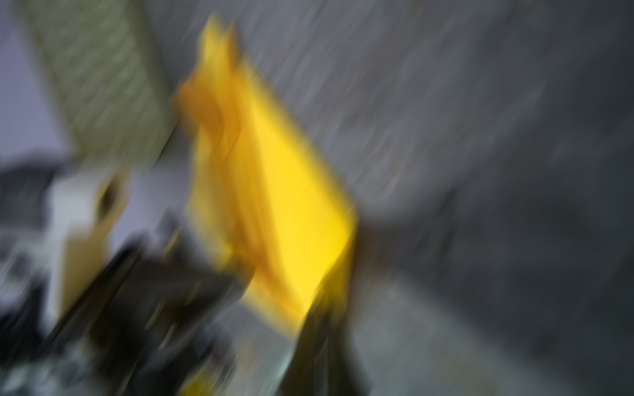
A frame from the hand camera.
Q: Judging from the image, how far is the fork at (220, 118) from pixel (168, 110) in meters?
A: 0.128
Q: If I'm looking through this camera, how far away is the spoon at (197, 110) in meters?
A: 0.158
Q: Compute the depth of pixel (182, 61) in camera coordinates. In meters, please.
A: 0.189
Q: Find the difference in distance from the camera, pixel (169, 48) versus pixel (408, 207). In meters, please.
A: 0.114
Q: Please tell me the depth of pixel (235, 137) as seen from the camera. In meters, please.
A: 0.153
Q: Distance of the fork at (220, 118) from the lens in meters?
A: 0.158
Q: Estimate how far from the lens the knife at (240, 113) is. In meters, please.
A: 0.137
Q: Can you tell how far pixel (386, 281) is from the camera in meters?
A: 0.102
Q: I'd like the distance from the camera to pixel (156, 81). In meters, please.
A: 0.235
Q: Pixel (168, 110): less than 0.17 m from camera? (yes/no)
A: no
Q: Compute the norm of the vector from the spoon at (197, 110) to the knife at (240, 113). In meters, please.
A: 0.045
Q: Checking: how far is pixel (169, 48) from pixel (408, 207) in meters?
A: 0.240
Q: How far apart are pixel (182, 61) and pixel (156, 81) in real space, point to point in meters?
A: 0.074
